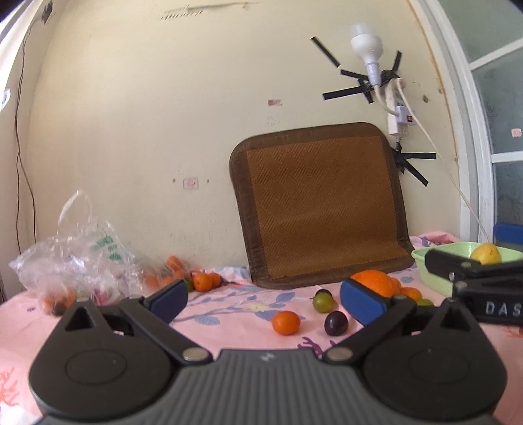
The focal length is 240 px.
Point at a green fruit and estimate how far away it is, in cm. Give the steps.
Pixel: (322, 301)
Opposite edges: (312, 302), (334, 302)
Size in the image = 334 − 312 = 22 px
Actual size ≈ 2.9 cm
Depth = focal length × actual size / size in the image = 240 × 2.9 / 22 = 31.6 cm
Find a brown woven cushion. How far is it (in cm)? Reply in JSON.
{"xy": [320, 199], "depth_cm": 50.8}
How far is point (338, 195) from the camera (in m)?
0.508
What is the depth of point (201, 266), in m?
0.518
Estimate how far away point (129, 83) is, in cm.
45.7
